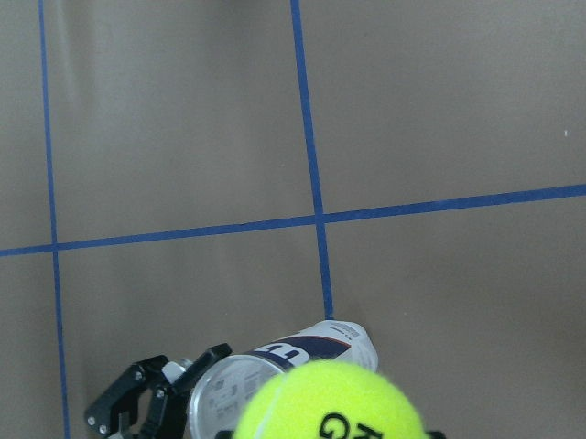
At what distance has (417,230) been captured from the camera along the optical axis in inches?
16.33

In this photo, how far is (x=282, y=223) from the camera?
46.9cm

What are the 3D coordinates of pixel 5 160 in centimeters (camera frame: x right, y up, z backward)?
(-43.7, 8.7, -64.1)

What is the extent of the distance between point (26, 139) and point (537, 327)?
697 mm

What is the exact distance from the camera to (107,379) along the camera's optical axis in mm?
560

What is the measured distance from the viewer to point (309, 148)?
459mm

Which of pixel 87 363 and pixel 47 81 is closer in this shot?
pixel 87 363

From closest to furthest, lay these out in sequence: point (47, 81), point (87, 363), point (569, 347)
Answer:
point (569, 347), point (87, 363), point (47, 81)

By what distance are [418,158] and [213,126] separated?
241 millimetres

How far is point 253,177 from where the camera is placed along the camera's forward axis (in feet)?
1.586

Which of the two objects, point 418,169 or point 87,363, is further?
point 87,363

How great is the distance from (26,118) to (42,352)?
0.345m

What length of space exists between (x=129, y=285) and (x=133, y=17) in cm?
35.1

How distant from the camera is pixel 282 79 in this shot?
472 mm

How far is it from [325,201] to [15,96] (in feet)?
1.701

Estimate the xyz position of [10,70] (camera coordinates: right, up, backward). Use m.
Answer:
(-0.431, 0.224, -0.640)

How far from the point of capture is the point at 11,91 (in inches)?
25.14

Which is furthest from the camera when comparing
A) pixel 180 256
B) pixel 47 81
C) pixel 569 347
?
pixel 47 81

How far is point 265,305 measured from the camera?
0.475 metres

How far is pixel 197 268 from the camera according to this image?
0.510 m

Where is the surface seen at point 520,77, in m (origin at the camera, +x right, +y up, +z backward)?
(0.207, 0.128, -0.384)

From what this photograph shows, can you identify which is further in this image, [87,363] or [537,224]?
[87,363]

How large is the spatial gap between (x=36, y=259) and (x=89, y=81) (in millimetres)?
267
